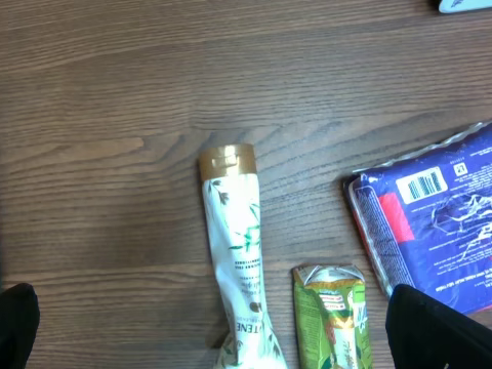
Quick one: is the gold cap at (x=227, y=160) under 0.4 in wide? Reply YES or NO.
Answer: NO
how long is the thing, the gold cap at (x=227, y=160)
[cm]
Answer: 4.6 cm
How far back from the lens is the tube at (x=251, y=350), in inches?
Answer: 9.8 in
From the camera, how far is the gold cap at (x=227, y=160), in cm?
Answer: 26.8 cm
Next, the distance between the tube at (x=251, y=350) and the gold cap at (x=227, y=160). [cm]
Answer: 14.6 cm
